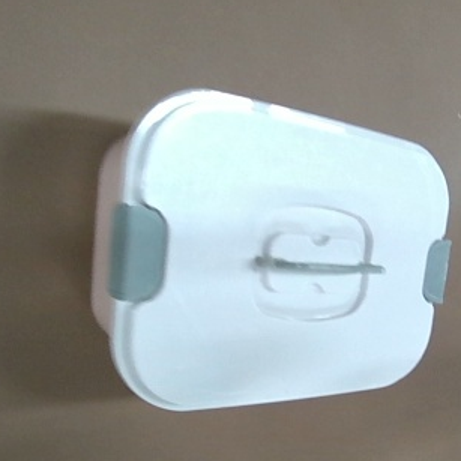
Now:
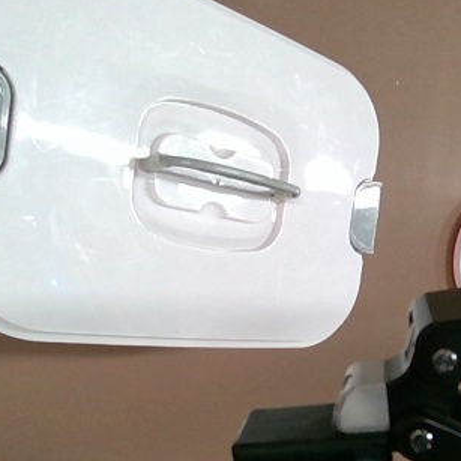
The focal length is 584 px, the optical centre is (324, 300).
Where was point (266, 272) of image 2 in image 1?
[355, 332]
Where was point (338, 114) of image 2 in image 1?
[413, 189]
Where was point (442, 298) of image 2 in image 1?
out of view
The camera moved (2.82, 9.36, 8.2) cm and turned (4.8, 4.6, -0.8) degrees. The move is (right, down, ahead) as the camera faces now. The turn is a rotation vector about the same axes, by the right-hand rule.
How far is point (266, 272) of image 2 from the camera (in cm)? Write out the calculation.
In image 1: (355, 332)
Lens distortion: small
Corrected for the turn = (355, 332) rotated by (-4.8, -4.6, 0.8) degrees = (307, 381)
Disparity in y = 381 - 272 = 109 px
Pixels from centre = 381 - 300 = 81 px
Depth = (focal length * move down - pixels from centre * move ahead) / disparity = (584 * 9.36 - 81 * 8.2) / 109 = (5466.24 - 664.2) / 109 = 4802.04 / 109 = 44.1 cm
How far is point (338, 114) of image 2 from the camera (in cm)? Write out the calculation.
In image 1: (413, 189)
Lens distortion: small
Corrected for the turn = (413, 189) rotated by (-4.8, -4.6, 0.8) degrees = (366, 241)
Disparity in y = 241 - 114 = 127 px
Pixels from centre = 241 - 300 = -59 px
Depth = (focal length * move down - pixels from centre * move ahead) / disparity = (584 * 9.36 - (-59) * 8.2) / 127 = (5466.24 - (-483.8)) / 127 = 5950.04 / 127 = 46.9 cm
